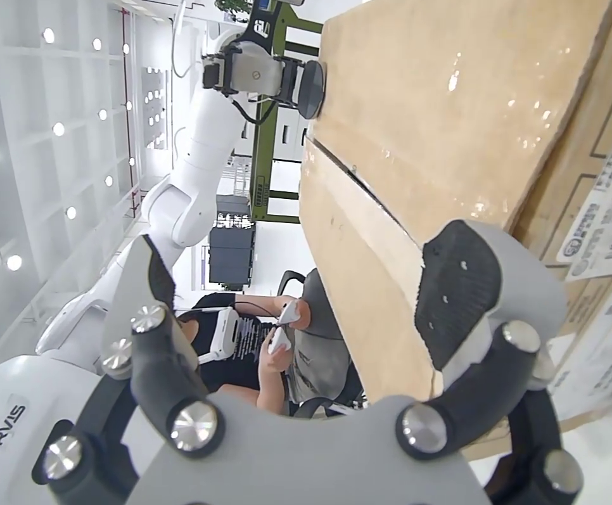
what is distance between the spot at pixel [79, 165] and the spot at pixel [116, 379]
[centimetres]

663.9

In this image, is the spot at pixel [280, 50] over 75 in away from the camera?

no

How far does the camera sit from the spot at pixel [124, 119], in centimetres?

591.6

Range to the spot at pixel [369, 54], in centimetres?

18.7

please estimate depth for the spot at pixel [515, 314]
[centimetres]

7.1

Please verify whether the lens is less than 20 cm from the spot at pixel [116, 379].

yes

